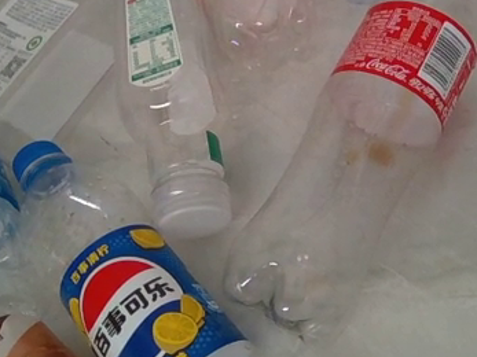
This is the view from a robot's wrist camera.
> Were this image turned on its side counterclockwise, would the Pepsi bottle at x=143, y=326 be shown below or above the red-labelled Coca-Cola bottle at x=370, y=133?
Below.
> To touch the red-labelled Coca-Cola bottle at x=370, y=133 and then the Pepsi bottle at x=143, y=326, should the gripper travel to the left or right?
Left.
